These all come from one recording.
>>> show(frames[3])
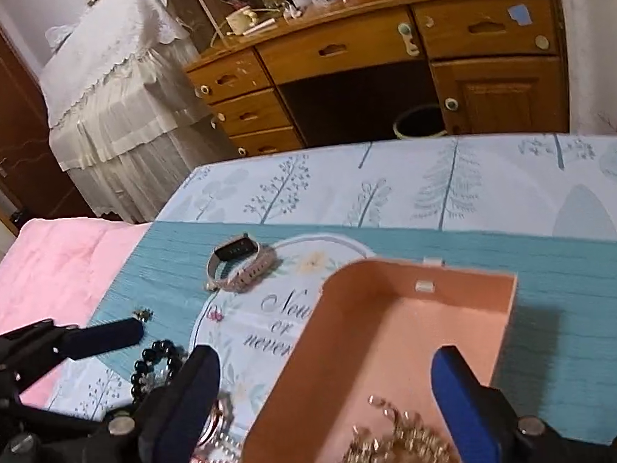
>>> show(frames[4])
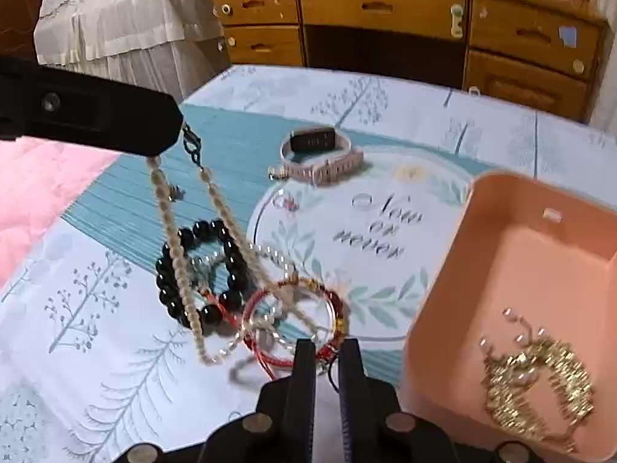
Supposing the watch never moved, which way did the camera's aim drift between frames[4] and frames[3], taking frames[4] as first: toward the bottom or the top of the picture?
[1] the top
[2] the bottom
1
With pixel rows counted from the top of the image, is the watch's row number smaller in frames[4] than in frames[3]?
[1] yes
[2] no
1
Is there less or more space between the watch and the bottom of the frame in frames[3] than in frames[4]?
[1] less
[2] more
1
